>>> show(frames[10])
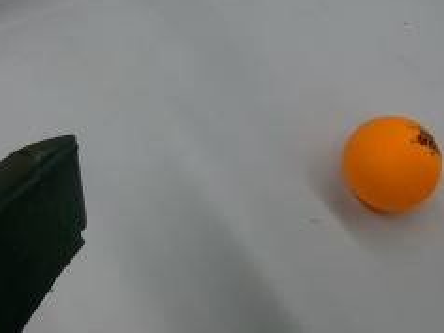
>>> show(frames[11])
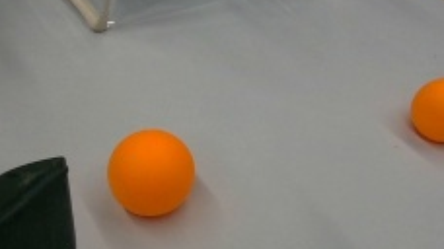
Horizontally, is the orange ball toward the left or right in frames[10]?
right

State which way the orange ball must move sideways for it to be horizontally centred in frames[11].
right

